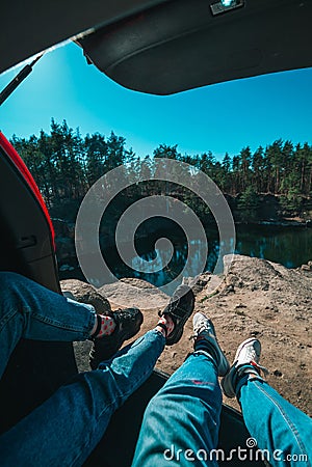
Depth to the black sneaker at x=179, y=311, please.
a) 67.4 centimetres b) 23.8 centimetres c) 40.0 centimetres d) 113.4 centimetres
d
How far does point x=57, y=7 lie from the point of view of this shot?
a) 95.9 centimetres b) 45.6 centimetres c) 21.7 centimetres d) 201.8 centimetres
b
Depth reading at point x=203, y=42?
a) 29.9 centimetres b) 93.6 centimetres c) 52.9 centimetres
c
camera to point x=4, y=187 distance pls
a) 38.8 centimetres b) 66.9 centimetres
b
